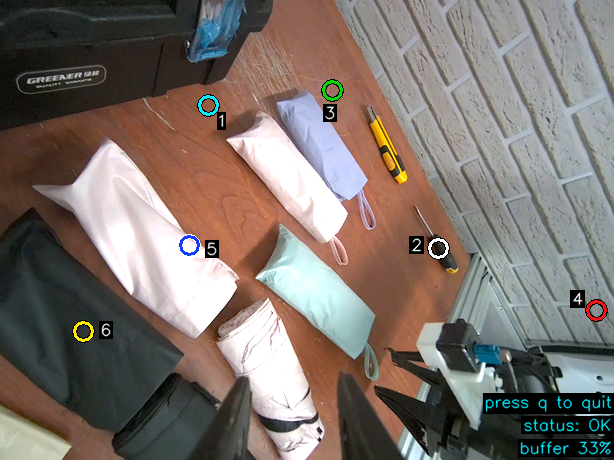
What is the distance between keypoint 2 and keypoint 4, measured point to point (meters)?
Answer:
0.396
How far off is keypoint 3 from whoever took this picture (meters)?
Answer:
0.504
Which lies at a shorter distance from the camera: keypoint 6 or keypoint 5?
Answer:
keypoint 6
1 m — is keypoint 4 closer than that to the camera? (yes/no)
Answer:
Yes
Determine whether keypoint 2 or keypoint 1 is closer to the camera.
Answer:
keypoint 1
